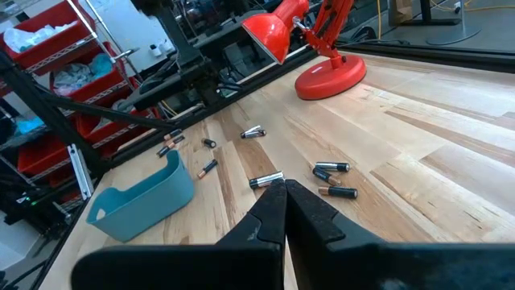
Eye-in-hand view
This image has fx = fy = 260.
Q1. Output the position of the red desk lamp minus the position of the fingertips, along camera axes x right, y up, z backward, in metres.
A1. 0.124, 0.153, -0.393

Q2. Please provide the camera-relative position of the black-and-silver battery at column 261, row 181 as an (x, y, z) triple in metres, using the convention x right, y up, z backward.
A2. 0.000, -0.048, -0.362

